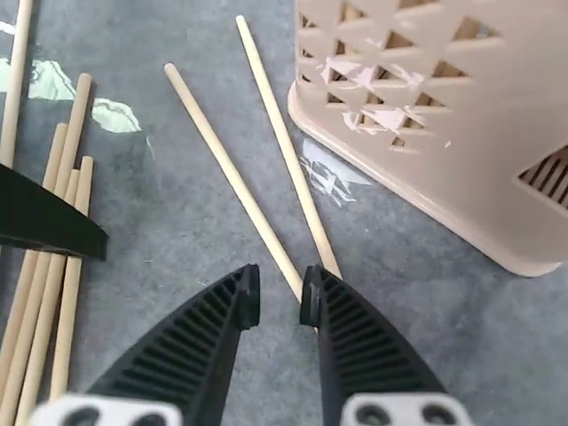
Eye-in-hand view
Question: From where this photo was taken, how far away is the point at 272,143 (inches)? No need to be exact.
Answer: 7 in

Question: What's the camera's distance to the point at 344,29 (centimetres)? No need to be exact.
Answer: 12 cm

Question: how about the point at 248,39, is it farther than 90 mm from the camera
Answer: yes

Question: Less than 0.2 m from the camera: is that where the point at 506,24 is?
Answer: yes

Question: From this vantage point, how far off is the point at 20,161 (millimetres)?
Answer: 186 mm

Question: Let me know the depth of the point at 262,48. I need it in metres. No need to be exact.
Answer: 0.20 m

